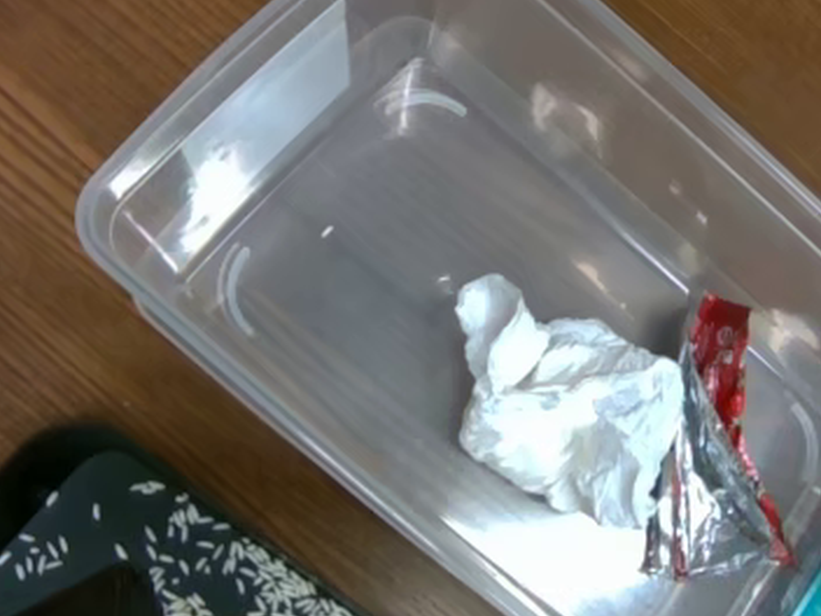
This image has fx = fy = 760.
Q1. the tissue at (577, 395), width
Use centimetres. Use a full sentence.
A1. The real width of the tissue at (577, 395) is roughly 8.9 centimetres.

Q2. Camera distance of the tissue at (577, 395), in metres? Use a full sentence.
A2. Along the camera's viewing axis, the tissue at (577, 395) is 0.316 metres out.

